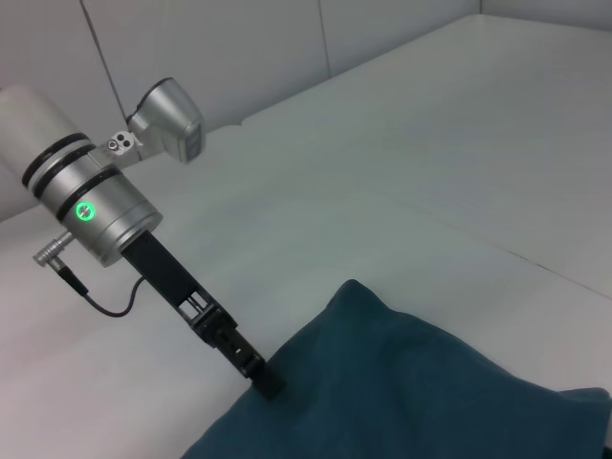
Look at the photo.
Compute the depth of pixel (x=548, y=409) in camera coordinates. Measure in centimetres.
41.9 cm
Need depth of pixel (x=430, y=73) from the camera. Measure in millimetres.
988 mm
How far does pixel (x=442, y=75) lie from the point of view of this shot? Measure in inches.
38.1 in
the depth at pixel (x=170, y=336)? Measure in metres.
0.565 m
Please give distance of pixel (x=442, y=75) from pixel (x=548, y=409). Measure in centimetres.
67.4 cm
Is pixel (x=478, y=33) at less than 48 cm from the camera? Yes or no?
No
